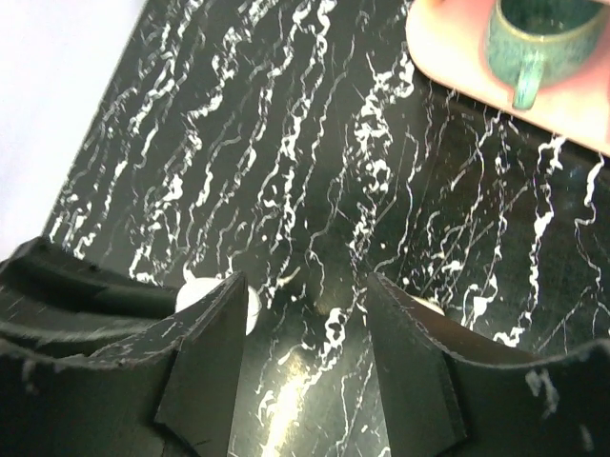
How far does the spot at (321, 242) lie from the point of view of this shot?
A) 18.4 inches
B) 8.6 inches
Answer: A
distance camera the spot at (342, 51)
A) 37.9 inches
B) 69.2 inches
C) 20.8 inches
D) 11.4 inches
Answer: C
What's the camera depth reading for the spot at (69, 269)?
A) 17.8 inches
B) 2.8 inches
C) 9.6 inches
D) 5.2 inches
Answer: C
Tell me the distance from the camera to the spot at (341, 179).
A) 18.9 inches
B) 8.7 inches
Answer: A
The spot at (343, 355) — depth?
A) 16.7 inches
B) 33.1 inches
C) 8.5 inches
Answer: A
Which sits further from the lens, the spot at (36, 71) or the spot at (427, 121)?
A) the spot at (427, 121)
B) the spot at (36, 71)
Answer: B
